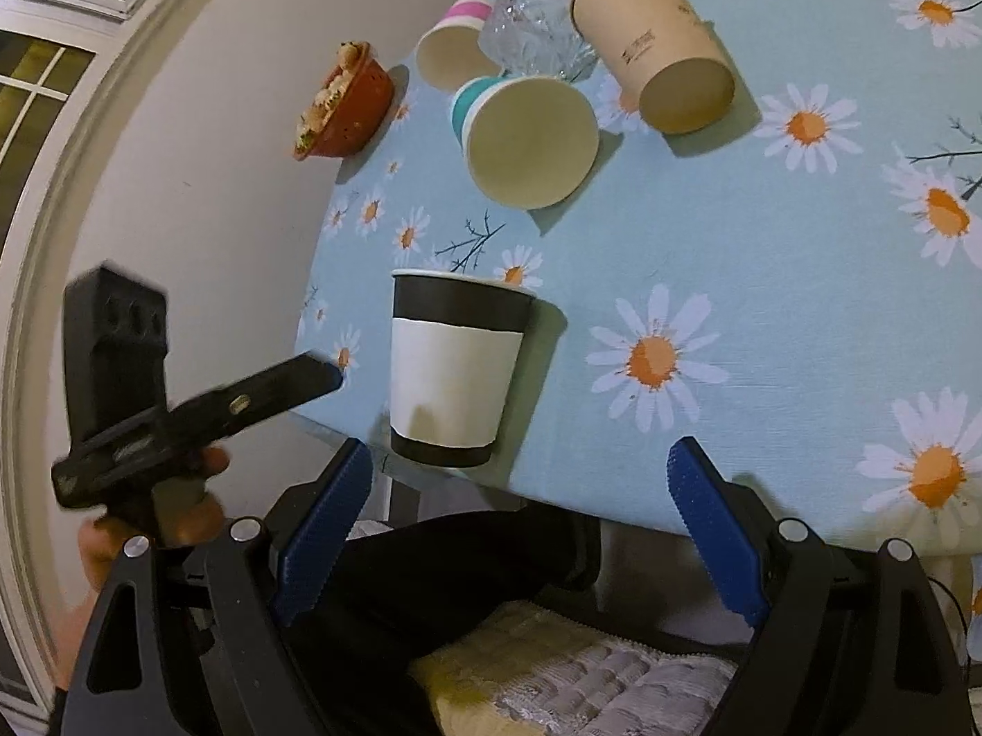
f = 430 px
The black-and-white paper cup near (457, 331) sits 19.2 cm from the camera.
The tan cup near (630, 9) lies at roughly 15.2 cm from the camera.
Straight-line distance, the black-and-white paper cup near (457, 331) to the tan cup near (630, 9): 17.6 cm.
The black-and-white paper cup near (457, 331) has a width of 6.0 cm.
